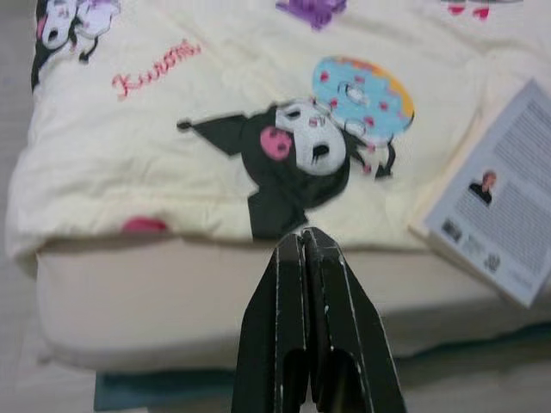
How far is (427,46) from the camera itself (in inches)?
18.92

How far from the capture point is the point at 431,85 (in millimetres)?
450

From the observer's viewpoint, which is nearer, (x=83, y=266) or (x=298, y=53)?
(x=83, y=266)

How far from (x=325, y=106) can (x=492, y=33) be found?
0.259m

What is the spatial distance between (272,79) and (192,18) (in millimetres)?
171

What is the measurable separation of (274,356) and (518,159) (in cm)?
40.6

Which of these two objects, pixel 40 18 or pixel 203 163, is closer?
pixel 203 163

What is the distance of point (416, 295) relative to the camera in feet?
1.248

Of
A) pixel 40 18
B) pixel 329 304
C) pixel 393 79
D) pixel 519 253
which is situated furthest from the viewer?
pixel 40 18

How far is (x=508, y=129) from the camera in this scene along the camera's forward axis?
37.2cm

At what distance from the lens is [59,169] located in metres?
0.406

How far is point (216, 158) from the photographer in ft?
1.324

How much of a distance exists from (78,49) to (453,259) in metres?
0.561

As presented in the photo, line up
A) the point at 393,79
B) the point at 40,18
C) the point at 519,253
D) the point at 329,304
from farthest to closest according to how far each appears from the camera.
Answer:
the point at 40,18, the point at 393,79, the point at 519,253, the point at 329,304

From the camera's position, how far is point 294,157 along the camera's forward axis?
0.408 meters

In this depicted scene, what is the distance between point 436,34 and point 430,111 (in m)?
0.139

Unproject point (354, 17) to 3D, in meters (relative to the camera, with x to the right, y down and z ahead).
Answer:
(0.106, -0.275, 0.510)

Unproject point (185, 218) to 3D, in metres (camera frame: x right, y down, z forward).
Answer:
(-0.102, 0.012, 0.381)

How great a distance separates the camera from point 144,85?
45.8 centimetres

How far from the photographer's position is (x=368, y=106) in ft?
1.426

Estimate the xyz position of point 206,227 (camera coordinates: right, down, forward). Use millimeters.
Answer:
(-80, 21, 380)

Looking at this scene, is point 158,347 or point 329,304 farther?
point 158,347

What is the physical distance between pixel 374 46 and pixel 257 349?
1.662 ft
